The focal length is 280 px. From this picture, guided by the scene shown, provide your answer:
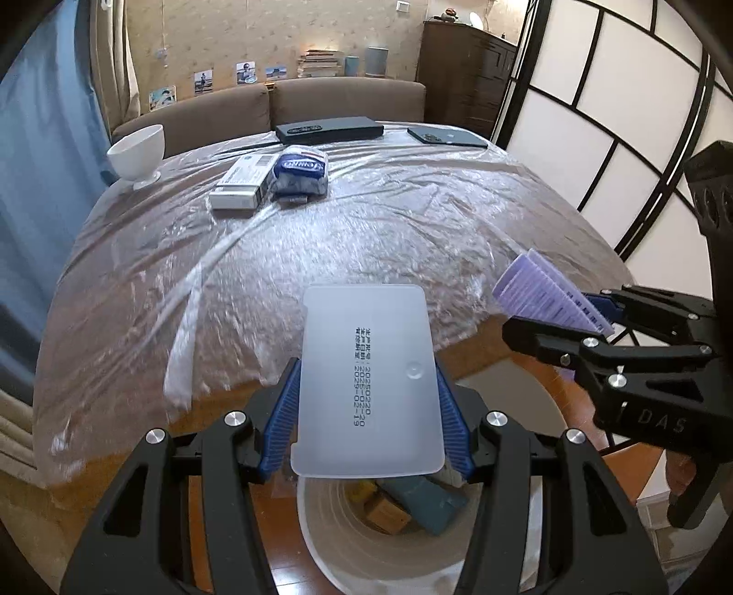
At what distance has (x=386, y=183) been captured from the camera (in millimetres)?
294

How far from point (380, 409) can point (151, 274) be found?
215mm

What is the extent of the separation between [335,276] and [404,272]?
0.052 metres

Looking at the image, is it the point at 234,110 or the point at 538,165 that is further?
the point at 234,110

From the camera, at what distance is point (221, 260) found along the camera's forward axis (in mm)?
204

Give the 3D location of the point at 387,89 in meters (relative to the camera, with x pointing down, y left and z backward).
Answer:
(-1.269, -0.143, -1.365)

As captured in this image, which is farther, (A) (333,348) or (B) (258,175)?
(B) (258,175)

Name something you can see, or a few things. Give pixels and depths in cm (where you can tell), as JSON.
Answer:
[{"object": "white trash bin", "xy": [367, 549]}, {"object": "flat white carton", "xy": [243, 181], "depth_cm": 24.6}, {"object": "black case", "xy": [330, 129], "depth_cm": 35.1}, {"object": "white bowl", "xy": [136, 154]}, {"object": "frosted white plastic lid", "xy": [369, 380], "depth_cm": 9.9}, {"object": "blue-and-white tissue pack", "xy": [300, 172], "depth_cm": 25.0}]

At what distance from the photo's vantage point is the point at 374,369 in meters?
0.101

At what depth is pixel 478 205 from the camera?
288 millimetres

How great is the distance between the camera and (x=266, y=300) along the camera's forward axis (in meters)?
0.186

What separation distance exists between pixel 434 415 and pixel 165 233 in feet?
0.896

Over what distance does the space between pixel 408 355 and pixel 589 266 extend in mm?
292

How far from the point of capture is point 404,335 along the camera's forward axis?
0.365 ft

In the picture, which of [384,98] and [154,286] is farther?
[384,98]

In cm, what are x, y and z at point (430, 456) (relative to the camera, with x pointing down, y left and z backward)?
(5.6, -2.4, -8.6)

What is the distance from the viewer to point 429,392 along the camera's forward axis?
0.328 ft

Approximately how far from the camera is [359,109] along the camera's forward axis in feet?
4.619
